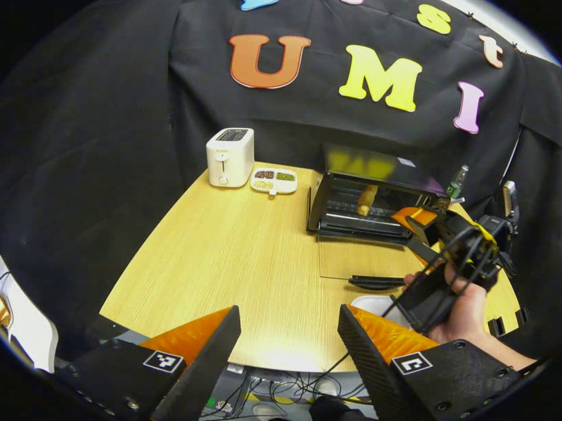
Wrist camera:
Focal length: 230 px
| camera range to pixel x=374, y=63 | 26.1 inches |
| camera-nearest of the table @ x=242, y=254 and the divided dish @ x=274, y=180 | the table |
| farther from viewpoint pixel x=374, y=371 vs pixel x=340, y=78 | pixel x=340, y=78 |
| sensor-to-pixel x=210, y=307 distance | 13.9 inches |
| more distant of pixel x=346, y=157 / pixel x=119, y=163 | pixel x=119, y=163 |
| pixel x=225, y=140 camera depth | 24.8 inches |
